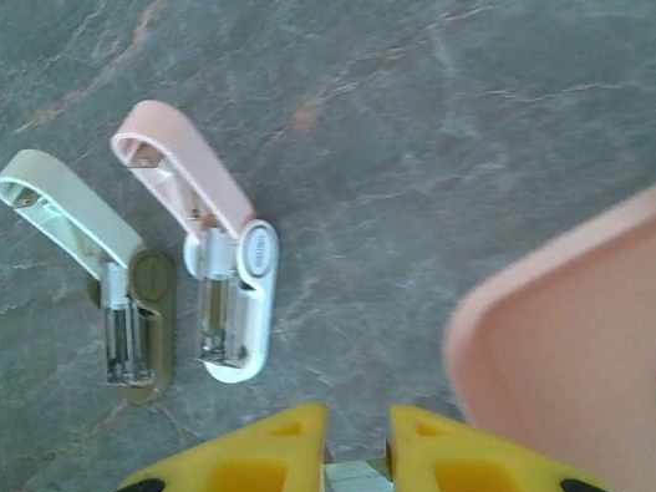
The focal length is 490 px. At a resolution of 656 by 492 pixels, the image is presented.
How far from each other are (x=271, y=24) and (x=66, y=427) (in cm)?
21.7

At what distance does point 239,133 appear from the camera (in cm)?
22.2

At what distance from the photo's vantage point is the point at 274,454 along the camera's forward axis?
0.236ft

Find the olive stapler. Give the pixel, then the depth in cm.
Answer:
(120, 313), 21.4 cm

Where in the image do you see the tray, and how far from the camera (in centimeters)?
(554, 323), 15.6 centimeters

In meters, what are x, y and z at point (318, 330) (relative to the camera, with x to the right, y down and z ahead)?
(-0.004, 0.034, 0.195)

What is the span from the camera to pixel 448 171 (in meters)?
0.18

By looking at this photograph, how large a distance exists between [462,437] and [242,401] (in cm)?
14.7

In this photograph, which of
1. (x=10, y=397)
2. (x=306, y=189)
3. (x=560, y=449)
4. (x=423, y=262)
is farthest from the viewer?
(x=10, y=397)

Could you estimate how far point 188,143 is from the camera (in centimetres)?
15.9

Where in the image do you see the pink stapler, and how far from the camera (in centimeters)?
(225,288), 19.2 centimeters

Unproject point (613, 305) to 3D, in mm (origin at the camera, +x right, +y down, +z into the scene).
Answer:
(91, 19, 149)

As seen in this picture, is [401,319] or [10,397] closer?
[401,319]

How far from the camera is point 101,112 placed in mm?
261

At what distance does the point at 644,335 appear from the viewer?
14.4 cm

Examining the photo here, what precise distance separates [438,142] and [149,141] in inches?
3.99

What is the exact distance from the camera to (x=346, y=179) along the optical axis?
197 mm

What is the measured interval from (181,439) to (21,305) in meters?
0.12

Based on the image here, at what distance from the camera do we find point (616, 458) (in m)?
0.14

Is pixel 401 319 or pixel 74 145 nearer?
pixel 401 319
